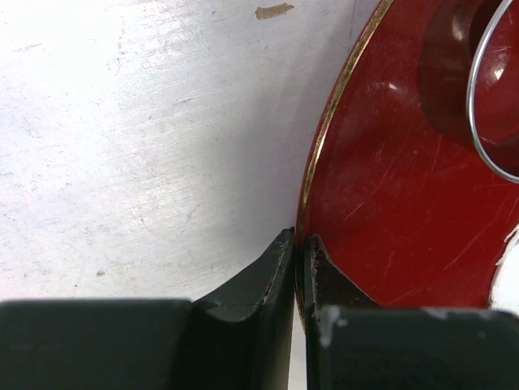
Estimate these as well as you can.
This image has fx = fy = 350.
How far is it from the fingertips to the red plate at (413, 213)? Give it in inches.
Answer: Approx. 2.0in
